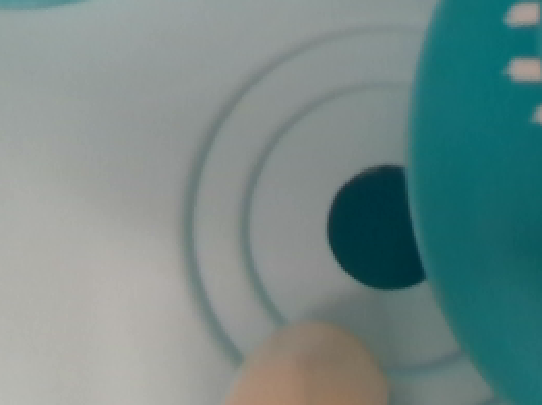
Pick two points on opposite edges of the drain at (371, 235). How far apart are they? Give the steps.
Physical span ≈ 1.7 cm
Edges: (359, 174), (383, 290)
Span in pixels = √((383 - 359)² + (290 - 174)²) = 118 px
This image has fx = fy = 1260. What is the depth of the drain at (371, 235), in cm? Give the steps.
Depth = focal length × physical span / span in pixels = 1260 × 1.7 / 118 = 18.2 cm
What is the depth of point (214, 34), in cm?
18.1
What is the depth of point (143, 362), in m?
0.18
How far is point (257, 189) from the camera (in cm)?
18.3
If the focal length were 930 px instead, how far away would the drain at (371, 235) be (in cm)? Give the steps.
Depth = focal length × physical span / span in pixels = 930 × 1.7 / 118 = 13.4 cm
